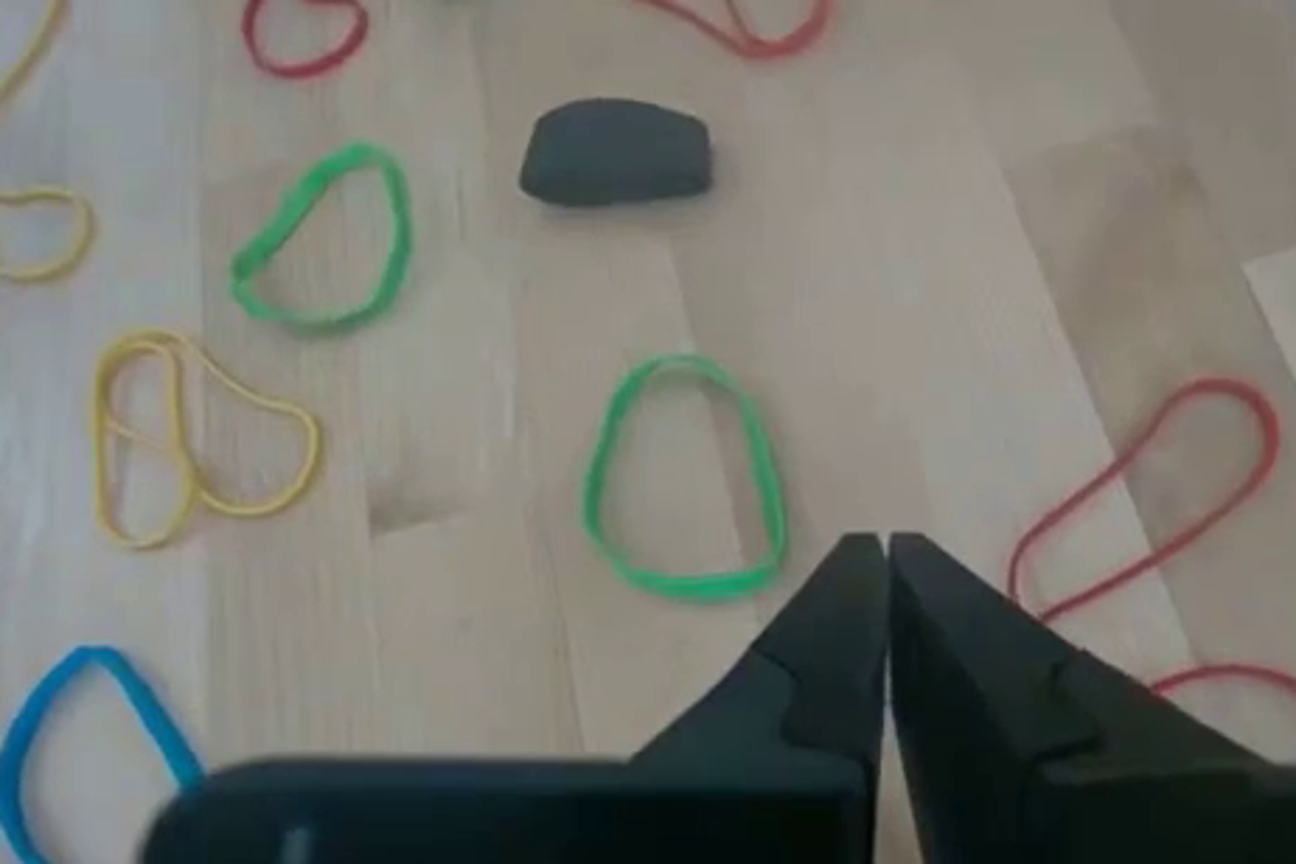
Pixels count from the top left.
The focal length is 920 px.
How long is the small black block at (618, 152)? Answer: 2 inches
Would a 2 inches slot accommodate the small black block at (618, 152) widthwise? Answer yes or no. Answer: Yes
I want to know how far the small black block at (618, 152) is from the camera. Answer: 10 inches
